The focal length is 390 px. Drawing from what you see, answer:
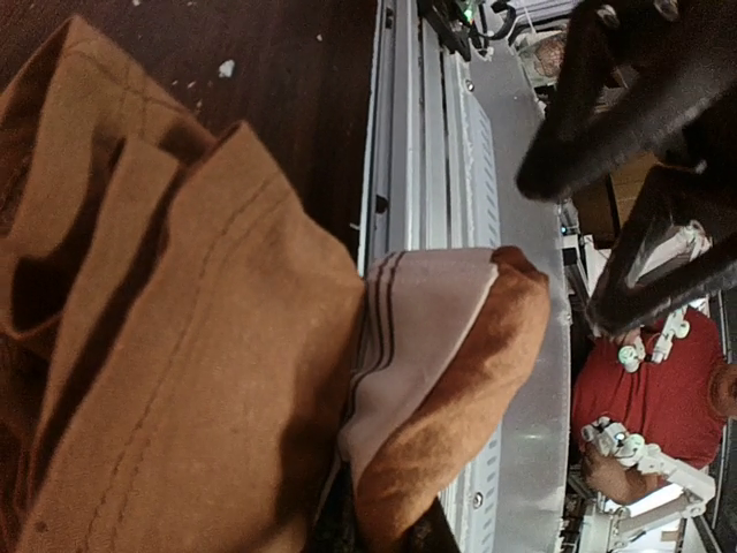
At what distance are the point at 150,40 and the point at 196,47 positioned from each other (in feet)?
0.046

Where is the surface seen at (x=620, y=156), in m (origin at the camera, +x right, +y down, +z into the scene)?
(0.048, -0.026, 0.064)

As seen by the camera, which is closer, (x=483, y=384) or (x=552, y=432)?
(x=483, y=384)

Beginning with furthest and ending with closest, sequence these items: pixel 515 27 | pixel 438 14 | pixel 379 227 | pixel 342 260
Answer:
pixel 515 27 > pixel 438 14 > pixel 379 227 > pixel 342 260

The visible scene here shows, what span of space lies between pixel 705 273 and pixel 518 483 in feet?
0.860

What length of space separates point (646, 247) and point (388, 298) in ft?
0.282

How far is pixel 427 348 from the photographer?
0.278ft

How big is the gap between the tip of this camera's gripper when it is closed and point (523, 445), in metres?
0.248

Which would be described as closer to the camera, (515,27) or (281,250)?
(281,250)

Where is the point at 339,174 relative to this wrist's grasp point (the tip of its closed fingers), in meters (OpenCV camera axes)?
(-0.015, -0.092, 0.037)

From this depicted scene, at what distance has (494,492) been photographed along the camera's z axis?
0.751ft

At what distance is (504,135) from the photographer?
344 mm

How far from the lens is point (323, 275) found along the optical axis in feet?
0.262

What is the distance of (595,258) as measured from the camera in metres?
0.751

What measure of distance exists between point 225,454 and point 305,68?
121mm

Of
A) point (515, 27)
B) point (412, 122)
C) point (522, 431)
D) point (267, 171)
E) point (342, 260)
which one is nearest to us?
point (267, 171)

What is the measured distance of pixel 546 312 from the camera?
8.8cm

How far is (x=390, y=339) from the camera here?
0.300 feet

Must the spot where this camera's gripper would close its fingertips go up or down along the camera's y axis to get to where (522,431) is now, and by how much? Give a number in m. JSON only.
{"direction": "down", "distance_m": 0.069}

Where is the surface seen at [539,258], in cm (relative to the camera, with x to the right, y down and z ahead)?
(17.8, -3.2, 40.6)

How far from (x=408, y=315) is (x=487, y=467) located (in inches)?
6.92

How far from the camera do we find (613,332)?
3.62 inches

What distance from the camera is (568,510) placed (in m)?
0.681

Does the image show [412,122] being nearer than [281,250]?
No

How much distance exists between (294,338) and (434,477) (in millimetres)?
40

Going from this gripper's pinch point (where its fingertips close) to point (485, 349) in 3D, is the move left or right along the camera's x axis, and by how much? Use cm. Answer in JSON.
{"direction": "right", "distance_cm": 2.2}

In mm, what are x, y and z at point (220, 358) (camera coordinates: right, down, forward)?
(-27, 12, 62)
